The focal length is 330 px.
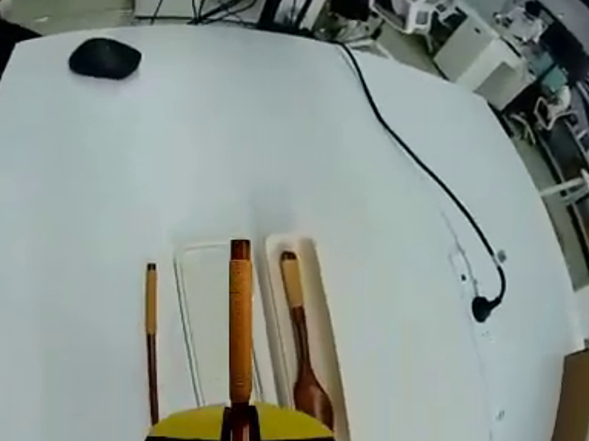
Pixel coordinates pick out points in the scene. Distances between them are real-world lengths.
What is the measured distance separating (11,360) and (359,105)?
1.846ft

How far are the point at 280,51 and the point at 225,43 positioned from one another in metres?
0.096

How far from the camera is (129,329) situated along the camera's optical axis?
227 mm

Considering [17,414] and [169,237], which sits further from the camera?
[169,237]

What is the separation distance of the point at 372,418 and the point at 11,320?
1.151 feet

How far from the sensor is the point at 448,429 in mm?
306

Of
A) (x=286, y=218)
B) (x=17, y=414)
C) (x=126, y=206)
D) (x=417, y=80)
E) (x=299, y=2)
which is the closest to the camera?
(x=17, y=414)

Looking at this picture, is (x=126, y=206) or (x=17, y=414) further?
(x=126, y=206)

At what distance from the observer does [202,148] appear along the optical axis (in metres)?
0.340

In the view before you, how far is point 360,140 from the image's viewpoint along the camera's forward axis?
45.9 centimetres

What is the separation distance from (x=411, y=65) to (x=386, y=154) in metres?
2.760

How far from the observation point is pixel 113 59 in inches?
12.94

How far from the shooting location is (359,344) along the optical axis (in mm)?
307

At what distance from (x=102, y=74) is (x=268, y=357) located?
1.253 feet

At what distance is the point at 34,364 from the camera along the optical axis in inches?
6.97

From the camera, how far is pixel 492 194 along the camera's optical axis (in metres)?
0.590

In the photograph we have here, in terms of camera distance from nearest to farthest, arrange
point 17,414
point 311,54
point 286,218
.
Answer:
point 17,414 → point 286,218 → point 311,54

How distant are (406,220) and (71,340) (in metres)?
0.405

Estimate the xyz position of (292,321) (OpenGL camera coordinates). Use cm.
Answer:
(0.0, -8.8, -27.5)

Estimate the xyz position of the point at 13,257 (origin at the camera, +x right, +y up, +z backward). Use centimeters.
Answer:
(-24.5, -2.5, -20.6)

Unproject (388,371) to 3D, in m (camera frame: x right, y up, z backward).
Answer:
(0.105, -0.153, -0.307)

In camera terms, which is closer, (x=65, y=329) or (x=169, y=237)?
(x=65, y=329)

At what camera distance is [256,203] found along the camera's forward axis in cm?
33.3
